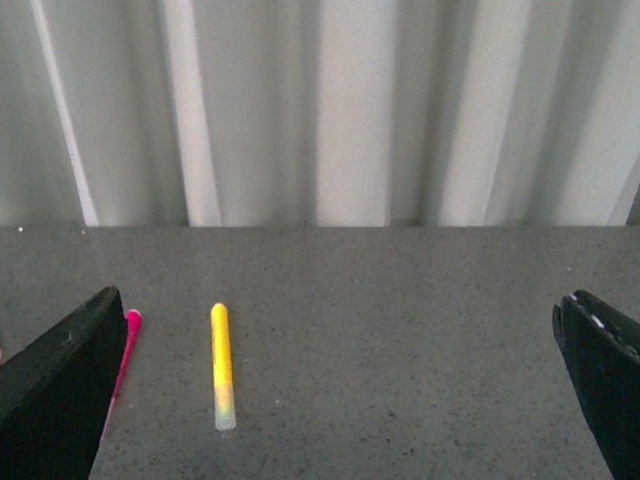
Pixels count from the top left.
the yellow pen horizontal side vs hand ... left
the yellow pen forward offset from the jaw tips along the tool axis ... 23.4 cm
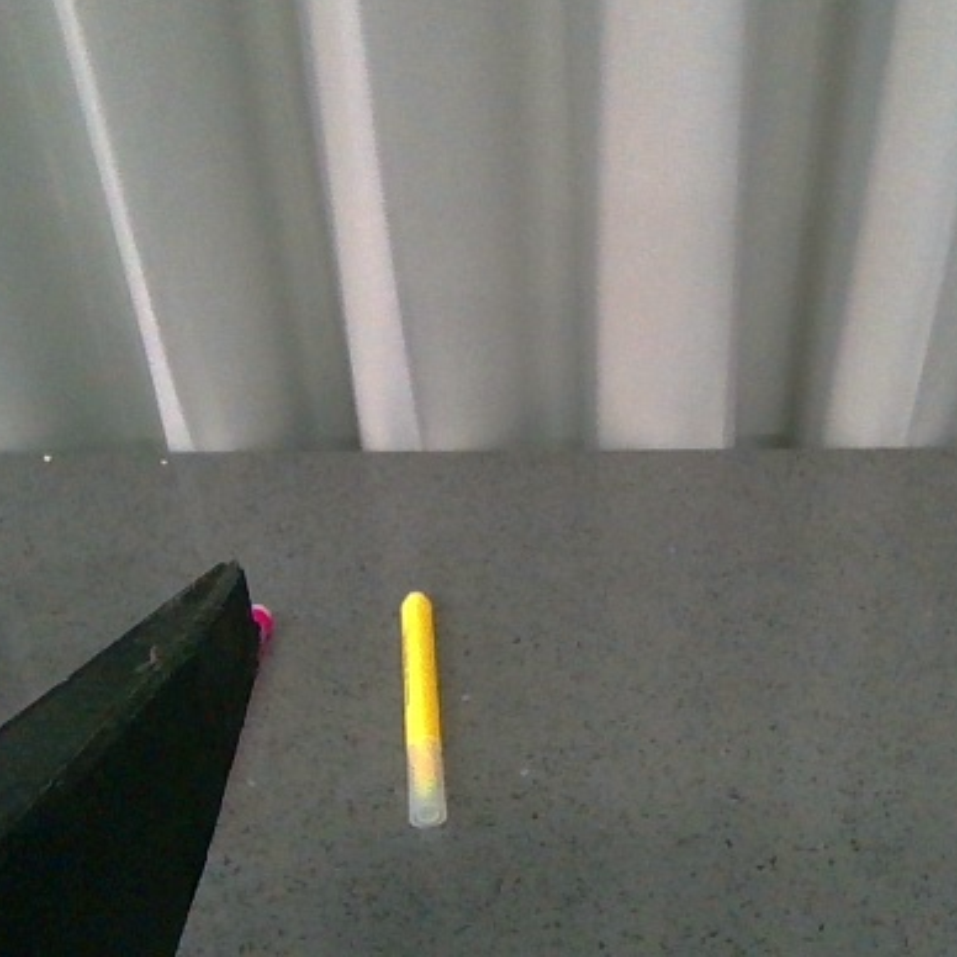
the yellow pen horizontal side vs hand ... left
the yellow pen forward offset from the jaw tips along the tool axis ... 21.3 cm
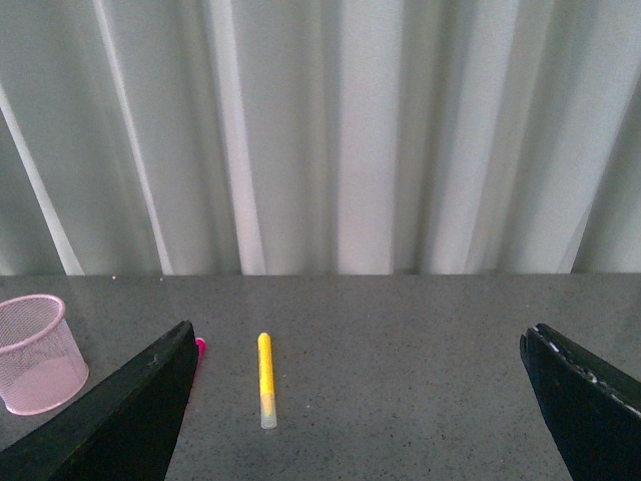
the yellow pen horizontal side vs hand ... left
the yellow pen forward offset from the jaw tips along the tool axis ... 25.0 cm
